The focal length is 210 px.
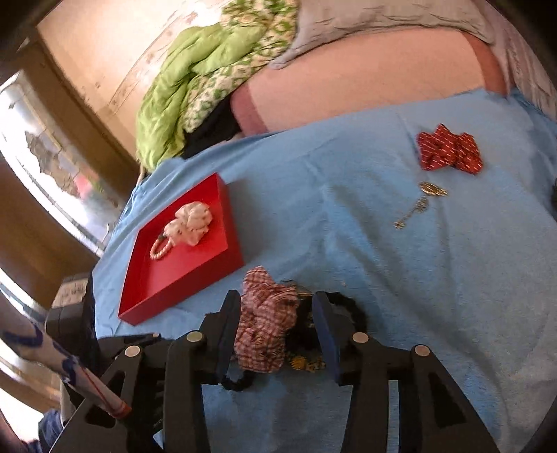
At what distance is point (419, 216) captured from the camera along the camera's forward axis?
0.182m

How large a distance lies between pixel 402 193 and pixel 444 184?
0.057 meters

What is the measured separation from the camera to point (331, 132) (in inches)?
14.58

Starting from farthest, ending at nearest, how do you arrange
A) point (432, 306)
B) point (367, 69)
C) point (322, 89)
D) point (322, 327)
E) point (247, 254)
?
point (322, 89), point (367, 69), point (247, 254), point (432, 306), point (322, 327)

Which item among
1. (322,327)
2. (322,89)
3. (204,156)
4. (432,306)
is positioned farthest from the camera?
(204,156)

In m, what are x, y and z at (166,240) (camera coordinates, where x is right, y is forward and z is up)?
(-0.219, 0.396, 0.000)

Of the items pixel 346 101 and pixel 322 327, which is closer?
pixel 322 327

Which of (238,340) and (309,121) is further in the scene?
(309,121)

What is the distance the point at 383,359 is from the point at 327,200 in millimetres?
219

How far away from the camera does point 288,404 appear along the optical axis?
0.133 metres

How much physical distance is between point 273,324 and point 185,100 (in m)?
0.755

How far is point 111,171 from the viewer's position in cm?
92.3

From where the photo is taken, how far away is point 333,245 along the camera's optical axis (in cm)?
21.5

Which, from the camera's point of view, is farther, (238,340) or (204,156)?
(204,156)

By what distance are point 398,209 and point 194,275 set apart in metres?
0.248

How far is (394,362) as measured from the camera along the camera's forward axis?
2.48 inches

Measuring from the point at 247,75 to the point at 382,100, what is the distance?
1.159ft

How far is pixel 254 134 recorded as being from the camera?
56.2cm

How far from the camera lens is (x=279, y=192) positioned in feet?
1.043

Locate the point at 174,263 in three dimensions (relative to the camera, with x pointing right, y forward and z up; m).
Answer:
(-0.170, 0.333, -0.038)

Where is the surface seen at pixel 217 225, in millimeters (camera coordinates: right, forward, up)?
(-93, 341, 25)

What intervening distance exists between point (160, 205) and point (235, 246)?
1.320 feet

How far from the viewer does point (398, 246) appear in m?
0.178
